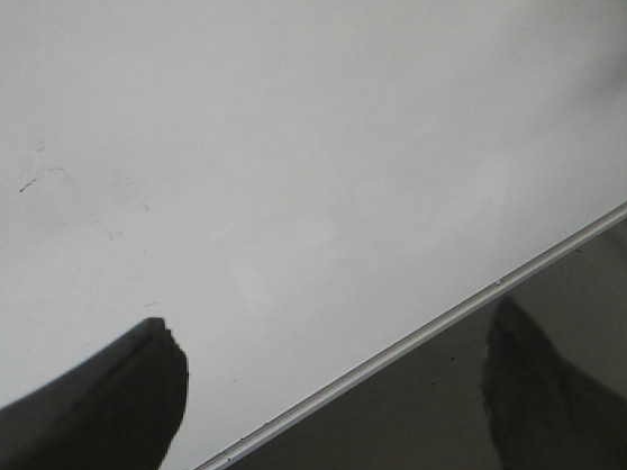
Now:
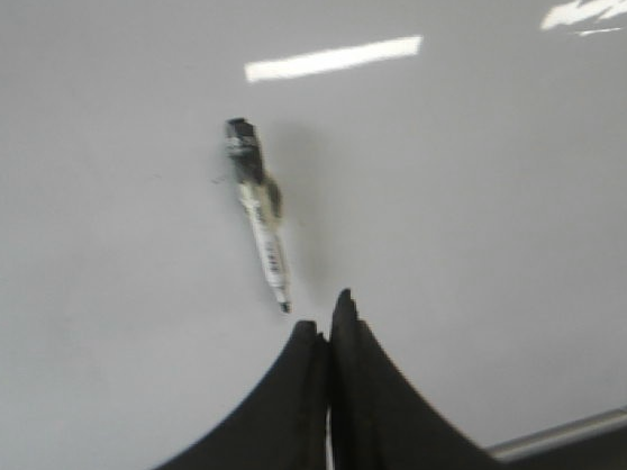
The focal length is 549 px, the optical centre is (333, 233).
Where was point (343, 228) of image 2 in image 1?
[196, 204]
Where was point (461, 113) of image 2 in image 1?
[299, 42]
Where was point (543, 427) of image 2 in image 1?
[435, 322]
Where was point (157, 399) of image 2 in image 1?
hidden
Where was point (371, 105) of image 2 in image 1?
[190, 57]
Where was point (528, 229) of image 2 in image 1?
[395, 151]
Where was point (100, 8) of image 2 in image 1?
out of view
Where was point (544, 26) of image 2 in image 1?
out of view
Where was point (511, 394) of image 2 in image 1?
[403, 304]
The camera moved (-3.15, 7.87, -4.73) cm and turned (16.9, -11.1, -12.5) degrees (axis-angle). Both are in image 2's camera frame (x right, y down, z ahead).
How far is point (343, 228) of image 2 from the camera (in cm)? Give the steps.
Match in image 1: (196, 204)
Lens distortion: small
Corrected for the turn = (196, 204) rotated by (-16.9, 11.1, 12.5) degrees = (295, 349)
Shift in y = 349 - 228 = 121 px
Pixels from centre = 349 - 233 = 116 px
Depth = (focal length * move down - pixels from centre * move ahead) / shift = (549 * 7.87 - 116 * (-4.73)) / 121 = (4320.63 - (-548.68)) / 121 = 4869.31 / 121 = 40.2 cm
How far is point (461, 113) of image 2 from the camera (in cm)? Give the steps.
Match in image 1: (299, 42)
Lens distortion: small
Corrected for the turn = (299, 42) rotated by (-16.9, 11.1, 12.5) degrees = (428, 218)
Shift in y = 218 - 113 = 105 px
Pixels from centre = 218 - 233 = -15 px
Depth = (focal length * move down - pixels from centre * move ahead) / shift = (549 * 7.87 - (-15) * (-4.73)) / 105 = (4320.63 - 70.95) / 105 = 4249.68 / 105 = 40.5 cm
